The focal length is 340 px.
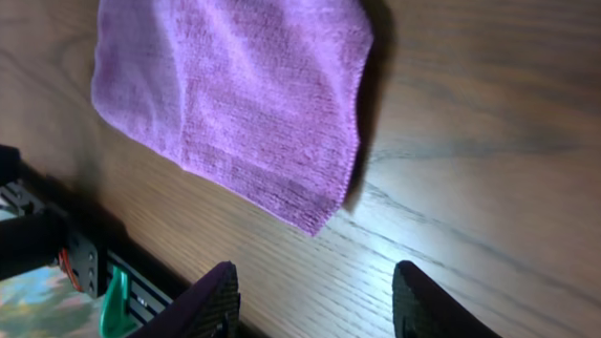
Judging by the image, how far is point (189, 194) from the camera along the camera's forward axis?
29.8 cm

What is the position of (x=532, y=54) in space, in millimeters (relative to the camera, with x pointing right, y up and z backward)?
(103, 51, -146)

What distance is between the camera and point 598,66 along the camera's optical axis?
0.439 ft

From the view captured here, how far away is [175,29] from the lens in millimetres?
267

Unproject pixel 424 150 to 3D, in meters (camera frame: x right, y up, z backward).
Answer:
(0.066, 0.010, -0.179)

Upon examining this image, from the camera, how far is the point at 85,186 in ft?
1.327

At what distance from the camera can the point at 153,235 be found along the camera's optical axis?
339 mm

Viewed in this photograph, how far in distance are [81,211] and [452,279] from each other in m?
0.416

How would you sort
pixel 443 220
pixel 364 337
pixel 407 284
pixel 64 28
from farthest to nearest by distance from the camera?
pixel 64 28 → pixel 364 337 → pixel 443 220 → pixel 407 284

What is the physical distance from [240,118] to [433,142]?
13.3 centimetres

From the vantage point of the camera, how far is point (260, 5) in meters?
0.217

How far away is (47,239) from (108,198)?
84 mm

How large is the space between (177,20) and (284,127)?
0.421 ft

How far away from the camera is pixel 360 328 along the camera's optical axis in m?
0.220

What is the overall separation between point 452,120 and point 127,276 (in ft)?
1.057

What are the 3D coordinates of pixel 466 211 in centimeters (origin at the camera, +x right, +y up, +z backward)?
(8.5, -2.2, -17.2)

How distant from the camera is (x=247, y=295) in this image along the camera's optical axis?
0.905 ft

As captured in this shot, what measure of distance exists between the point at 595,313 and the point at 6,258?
0.476 metres

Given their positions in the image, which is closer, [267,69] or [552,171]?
[552,171]

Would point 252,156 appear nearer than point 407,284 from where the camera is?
No

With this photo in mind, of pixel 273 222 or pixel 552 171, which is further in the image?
pixel 273 222

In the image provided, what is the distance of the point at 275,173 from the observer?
23.6 cm

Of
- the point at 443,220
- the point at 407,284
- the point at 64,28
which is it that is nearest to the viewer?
the point at 407,284
